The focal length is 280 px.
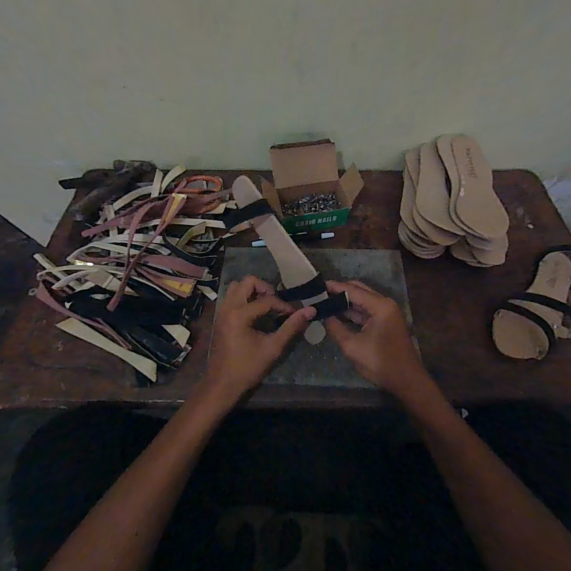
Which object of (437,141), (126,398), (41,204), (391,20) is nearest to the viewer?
(126,398)

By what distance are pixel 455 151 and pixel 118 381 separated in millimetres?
670

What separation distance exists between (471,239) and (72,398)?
0.643 m

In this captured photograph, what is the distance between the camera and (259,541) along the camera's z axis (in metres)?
0.487

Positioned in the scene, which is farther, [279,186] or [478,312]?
[279,186]

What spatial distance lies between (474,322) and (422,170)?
0.279m

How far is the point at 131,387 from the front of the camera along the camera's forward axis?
1.314 feet

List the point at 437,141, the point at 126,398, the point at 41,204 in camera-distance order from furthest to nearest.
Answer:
the point at 41,204 → the point at 437,141 → the point at 126,398

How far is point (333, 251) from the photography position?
486mm

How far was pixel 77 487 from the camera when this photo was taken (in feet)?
1.190

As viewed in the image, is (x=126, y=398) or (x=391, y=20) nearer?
(x=126, y=398)

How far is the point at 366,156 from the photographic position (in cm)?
58.8

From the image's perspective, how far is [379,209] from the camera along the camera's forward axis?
1.767 feet

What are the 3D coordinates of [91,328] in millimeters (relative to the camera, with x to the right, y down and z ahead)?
(-289, 62, 427)

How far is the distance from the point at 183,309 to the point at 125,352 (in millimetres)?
98

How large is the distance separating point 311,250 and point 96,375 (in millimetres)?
375

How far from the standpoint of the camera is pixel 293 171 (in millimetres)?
495

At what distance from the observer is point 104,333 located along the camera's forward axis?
16.75 inches

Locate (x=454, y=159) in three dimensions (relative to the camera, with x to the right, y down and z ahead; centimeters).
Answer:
(30.7, -23.0, 50.2)

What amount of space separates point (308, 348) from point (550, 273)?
0.430 meters

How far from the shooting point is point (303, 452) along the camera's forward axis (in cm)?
54.8

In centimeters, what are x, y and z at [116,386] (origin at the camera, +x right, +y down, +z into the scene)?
(-23.4, 14.0, 40.3)
